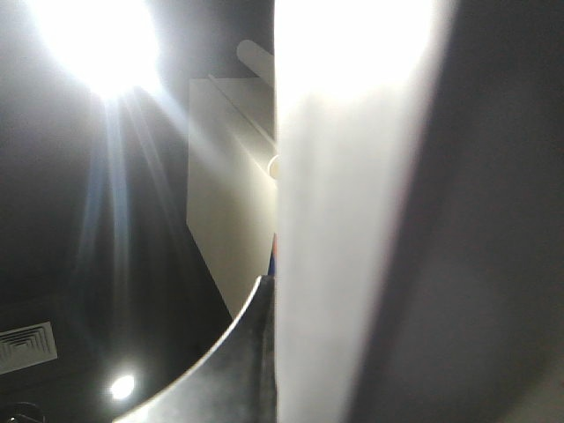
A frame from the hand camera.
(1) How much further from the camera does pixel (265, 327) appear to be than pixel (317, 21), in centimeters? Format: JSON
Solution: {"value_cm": 3.3}
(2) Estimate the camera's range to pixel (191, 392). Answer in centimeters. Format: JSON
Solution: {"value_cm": 6.9}
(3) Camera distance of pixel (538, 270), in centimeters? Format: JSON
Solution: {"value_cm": 5.2}
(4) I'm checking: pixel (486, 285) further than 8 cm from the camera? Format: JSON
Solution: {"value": false}
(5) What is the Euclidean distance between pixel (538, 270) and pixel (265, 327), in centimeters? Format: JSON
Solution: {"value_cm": 5.1}
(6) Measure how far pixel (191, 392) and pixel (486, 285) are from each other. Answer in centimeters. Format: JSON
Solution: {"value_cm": 4.7}
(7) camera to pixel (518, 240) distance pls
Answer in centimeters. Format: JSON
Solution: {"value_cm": 5.0}
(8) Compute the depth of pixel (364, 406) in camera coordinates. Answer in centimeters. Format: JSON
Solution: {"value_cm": 6.0}
